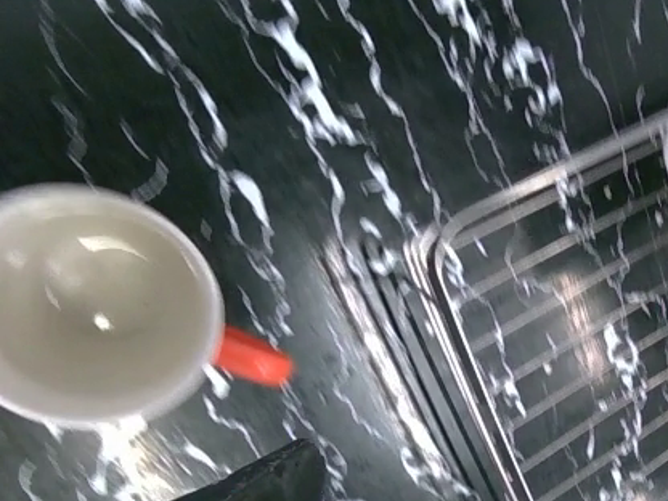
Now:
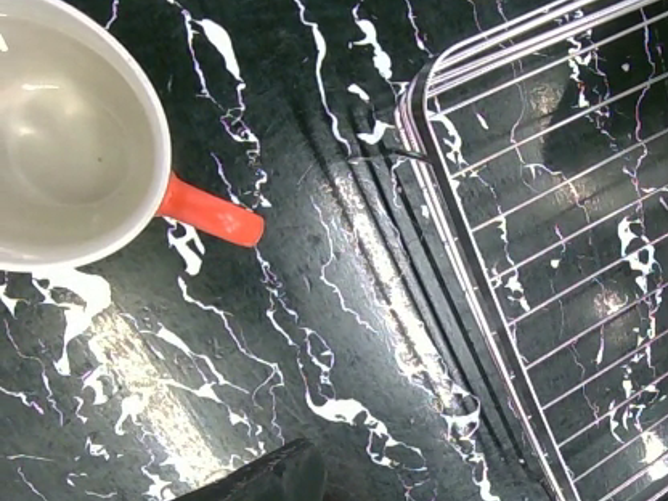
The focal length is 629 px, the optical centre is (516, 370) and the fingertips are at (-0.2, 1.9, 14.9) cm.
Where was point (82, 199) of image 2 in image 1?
[124, 335]
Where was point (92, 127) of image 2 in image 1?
[137, 276]
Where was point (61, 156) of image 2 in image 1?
[109, 302]
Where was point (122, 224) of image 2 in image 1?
[171, 370]
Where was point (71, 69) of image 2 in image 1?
[121, 233]
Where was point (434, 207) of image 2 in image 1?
[438, 327]
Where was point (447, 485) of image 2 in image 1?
out of view
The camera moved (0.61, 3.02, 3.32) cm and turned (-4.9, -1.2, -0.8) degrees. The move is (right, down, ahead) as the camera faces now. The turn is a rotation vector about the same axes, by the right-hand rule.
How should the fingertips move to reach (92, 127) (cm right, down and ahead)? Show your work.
Match in image 1: (137, 276)
Lens distortion: small
Corrected for the turn = (137, 276) rotated by (4.9, 1.2, 0.8) degrees = (150, 216)
Parallax in y = 216 - 127 = 89 px
Pixels from centre = 216 - 370 = -154 px
Depth = (focal length * move down - pixels from centre * move ahead) / parallax = (629 * 3.02 - (-154) * 3.32) / 89 = (1899.58 - (-511.28)) / 89 = 2410.86 / 89 = 27.1 cm
Right of the camera ≈ -18.6 cm
Down from the camera ≈ -10.6 cm
Offset = (right, down, depth) - fingertips = (-18.6, -10.6, 27.1) - (-0.2, 1.9, 14.9) = (-18.4, -12.5, 12.2) cm
Between the fingers? no
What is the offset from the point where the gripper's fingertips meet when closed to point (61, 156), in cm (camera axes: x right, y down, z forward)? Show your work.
Match in image 1: (109, 302)
Lens distortion: small
Corrected for the turn = (109, 302) rotated by (4.9, 1.2, 0.8) degrees = (124, 243)
Parallax in y = 243 - 156 = 87 px
Pixels from centre = 243 - 370 = -127 px
Depth = (focal length * move down - pixels from centre * move ahead) / parallax = (629 * 3.02 - (-127) * 3.32) / 87 = (1899.58 - (-421.64)) / 87 = 2321.22 / 87 = 26.7 cm
Right of the camera ≈ -19.6 cm
Down from the camera ≈ -9.2 cm
Offset = (right, down, depth) - fingertips = (-19.6, -9.2, 26.7) - (-0.2, 1.9, 14.9) = (-19.4, -11.1, 11.8) cm
Between the fingers? no
